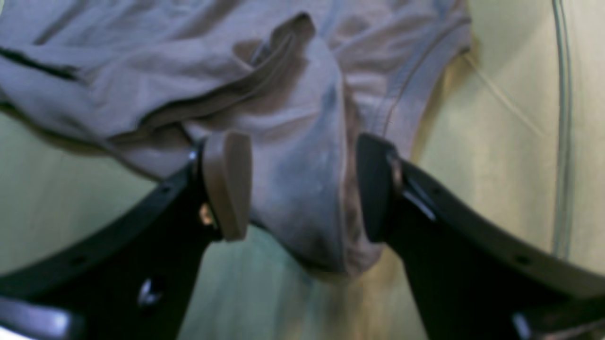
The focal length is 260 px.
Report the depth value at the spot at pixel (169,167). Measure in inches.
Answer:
7.6
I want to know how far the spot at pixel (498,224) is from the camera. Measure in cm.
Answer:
14.9
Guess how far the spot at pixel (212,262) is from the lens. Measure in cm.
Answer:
17.2
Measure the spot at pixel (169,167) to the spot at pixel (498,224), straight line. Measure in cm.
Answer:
21.9
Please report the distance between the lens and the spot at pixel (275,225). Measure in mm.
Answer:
158
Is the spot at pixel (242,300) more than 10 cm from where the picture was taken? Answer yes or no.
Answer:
Yes
